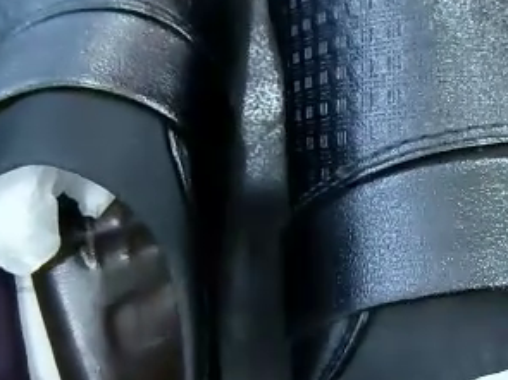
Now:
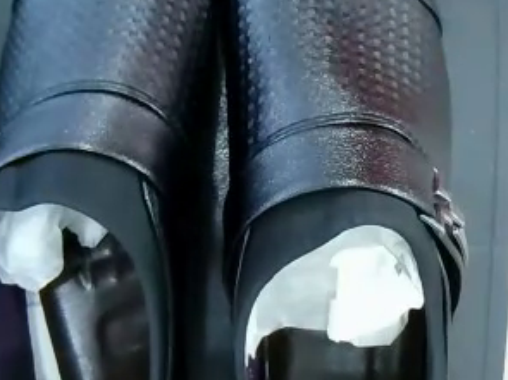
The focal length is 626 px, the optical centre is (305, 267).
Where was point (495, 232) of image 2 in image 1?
out of view
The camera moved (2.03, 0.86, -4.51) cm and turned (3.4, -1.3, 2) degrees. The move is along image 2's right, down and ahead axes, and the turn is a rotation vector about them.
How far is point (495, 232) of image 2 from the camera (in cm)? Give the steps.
In image 1: out of view, so can't triangulate
Estimated depth: about 25.8 cm
